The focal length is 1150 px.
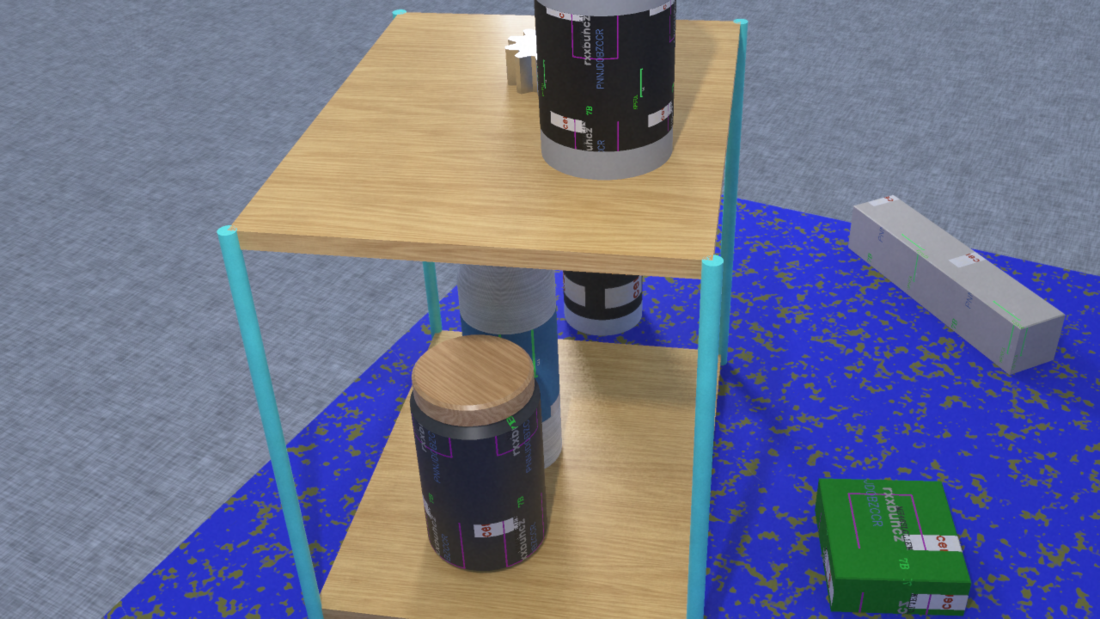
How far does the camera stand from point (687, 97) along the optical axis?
2.042ft

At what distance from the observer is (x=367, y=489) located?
2.456ft

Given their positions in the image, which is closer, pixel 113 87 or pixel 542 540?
pixel 542 540

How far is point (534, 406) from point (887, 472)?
265 mm

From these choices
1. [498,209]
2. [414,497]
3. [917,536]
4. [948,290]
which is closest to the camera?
[498,209]

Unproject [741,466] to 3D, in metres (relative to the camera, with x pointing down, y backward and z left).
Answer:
(0.105, -0.768, -0.128)

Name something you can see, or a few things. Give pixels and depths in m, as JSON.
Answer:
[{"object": "jar", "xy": [479, 451], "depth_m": 0.626}]

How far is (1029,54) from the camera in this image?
3.265 metres

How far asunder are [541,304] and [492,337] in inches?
1.63

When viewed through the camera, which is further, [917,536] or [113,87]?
[113,87]

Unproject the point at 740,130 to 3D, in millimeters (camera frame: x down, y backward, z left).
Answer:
(-117, -750, -125)

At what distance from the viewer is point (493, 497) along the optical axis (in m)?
0.647

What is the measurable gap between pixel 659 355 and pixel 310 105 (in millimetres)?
2502

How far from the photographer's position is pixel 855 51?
131.24 inches

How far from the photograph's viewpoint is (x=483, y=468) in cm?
63.3

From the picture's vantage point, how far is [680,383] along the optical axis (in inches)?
32.58

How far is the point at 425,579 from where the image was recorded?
0.684m

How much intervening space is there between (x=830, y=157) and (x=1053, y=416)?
2077 mm
